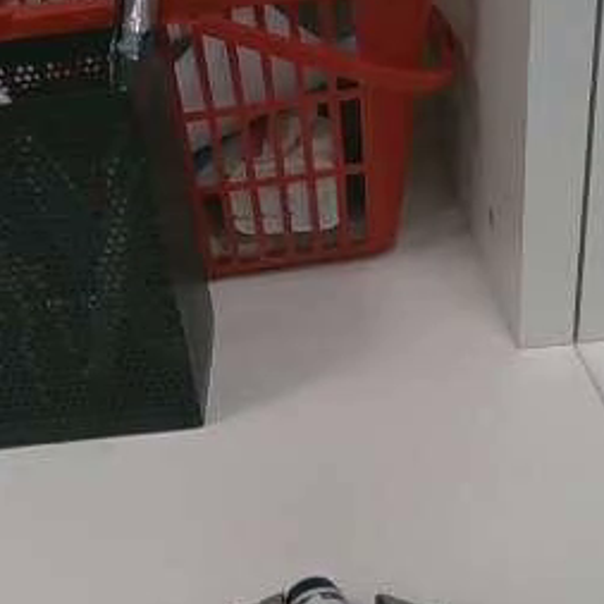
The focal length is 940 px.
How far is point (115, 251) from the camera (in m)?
0.264
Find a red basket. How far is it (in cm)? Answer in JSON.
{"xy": [306, 29], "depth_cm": 32.5}
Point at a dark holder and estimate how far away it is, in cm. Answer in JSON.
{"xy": [46, 213], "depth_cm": 25.6}
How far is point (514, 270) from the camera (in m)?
0.313
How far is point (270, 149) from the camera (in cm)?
35.1
